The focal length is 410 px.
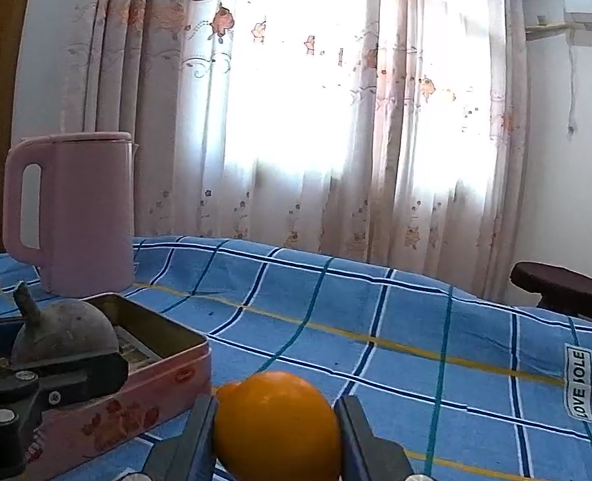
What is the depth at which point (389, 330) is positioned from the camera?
1.370ft

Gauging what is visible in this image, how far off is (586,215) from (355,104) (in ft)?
5.346

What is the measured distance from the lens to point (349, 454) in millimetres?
86

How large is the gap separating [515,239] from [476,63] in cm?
112.7

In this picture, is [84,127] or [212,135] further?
[212,135]

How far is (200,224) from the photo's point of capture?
1.218 meters

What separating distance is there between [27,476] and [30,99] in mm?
1099

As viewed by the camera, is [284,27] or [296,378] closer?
[296,378]

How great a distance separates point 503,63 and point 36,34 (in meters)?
2.229

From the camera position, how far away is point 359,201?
1520mm

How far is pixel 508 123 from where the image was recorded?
6.839 feet

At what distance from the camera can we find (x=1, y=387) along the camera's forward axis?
95 mm

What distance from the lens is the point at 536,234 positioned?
88.21 inches

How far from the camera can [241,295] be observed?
49.0 centimetres

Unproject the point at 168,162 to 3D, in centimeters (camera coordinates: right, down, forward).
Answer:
(-36.2, -23.2, 112.3)

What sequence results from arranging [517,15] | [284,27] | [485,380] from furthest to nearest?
[517,15]
[284,27]
[485,380]

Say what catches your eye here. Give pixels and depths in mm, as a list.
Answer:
- purple fruit [64,338]: 138 mm
- tin [137,394]: 231 mm

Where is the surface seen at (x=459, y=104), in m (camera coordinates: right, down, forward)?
(0.823, -0.711, 1.862)
